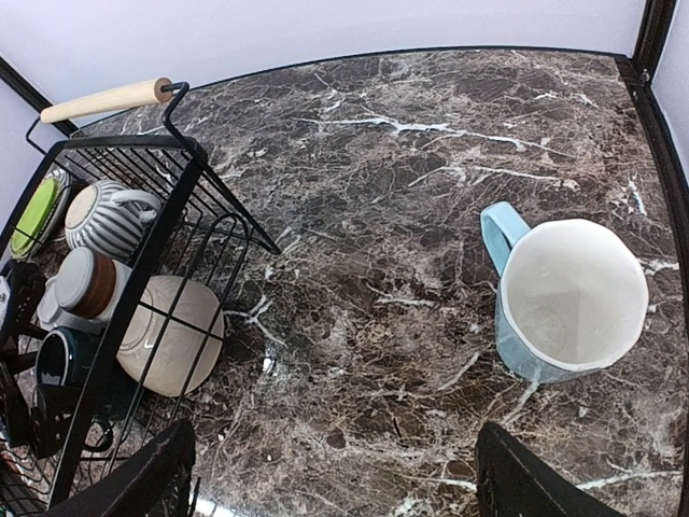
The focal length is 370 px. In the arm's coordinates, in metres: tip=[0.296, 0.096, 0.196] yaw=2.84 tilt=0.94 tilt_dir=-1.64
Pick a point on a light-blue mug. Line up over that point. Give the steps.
Light-blue mug: pixel (561, 304)
Where the gripper would land: (412, 433)
Error right in the image: about 0.123 m
Error up in the image: about 0.082 m
Image right, in the arm's axes = (cos(yaw), sin(yaw)) = (cos(2.84), sin(2.84)) = (-0.955, 0.297)
Image up, in the arm's axes = (-sin(yaw), cos(yaw)) = (-0.297, -0.955)
Move = error right * image right + error up * image up = 0.123 * (-0.955, 0.297) + 0.082 * (-0.297, -0.955) = (-0.142, -0.042) m
New position = tip + move = (0.296, 0.096) + (-0.142, -0.042) = (0.154, 0.054) m
Distance to move = sqrt((-0.142)^2 + (-0.042)^2) = 0.148 m
Lined up already (within 0.02 m)? 0.148 >= 0.02, so no
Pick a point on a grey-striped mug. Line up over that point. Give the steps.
Grey-striped mug: pixel (106, 218)
Where the gripper would land: (412, 433)
Error right in the image: about -0.294 m
Error up in the image: about 0.200 m
Image right, in the arm's axes = (cos(yaw), sin(yaw)) = (cos(2.84), sin(2.84)) = (-0.955, 0.297)
Image up, in the arm's axes = (-sin(yaw), cos(yaw)) = (-0.297, -0.955)
Move = error right * image right + error up * image up = -0.294 * (-0.955, 0.297) + 0.200 * (-0.297, -0.955) = (0.221, -0.278) m
New position = tip + move = (0.296, 0.096) + (0.221, -0.278) = (0.517, -0.182) m
Distance to move = sqrt(0.221^2 + (-0.278)^2) = 0.355 m
Lined up already (within 0.02 m)? 0.355 >= 0.02, so no
